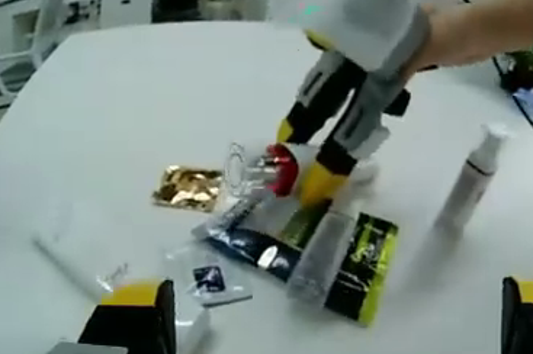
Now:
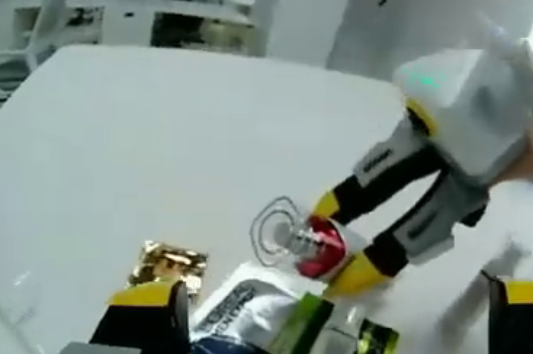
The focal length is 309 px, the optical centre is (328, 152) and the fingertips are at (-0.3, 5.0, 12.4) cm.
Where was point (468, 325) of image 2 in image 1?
[463, 220]
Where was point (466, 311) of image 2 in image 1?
[459, 203]
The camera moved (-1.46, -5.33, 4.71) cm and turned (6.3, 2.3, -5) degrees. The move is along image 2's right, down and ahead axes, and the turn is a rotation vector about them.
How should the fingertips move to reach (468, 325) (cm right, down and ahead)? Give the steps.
In image 1: (463, 220)
Lens distortion: too large to triangulate
Depth ≈ 24.3 cm
Right of the camera ≈ 13.6 cm
Down from the camera ≈ 16.9 cm
From the fingertips = (right, down, depth) - fingertips = (13.6, 16.9, 24.3) - (-0.3, 5.0, 12.4) = (13.9, 11.9, 11.9) cm
Is that point where the fingertips would close? no
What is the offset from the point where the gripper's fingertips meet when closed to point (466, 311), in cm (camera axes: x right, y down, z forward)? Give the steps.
In image 1: (459, 203)
Lens distortion: too large to triangulate
Depth ≈ 23.8 cm
Right of the camera ≈ 12.8 cm
Down from the camera ≈ 14.8 cm
From the fingertips = (right, down, depth) - fingertips = (12.8, 14.8, 23.8) - (-0.3, 5.0, 12.4) = (13.1, 9.8, 11.4) cm
Is that point where the fingertips would close? no
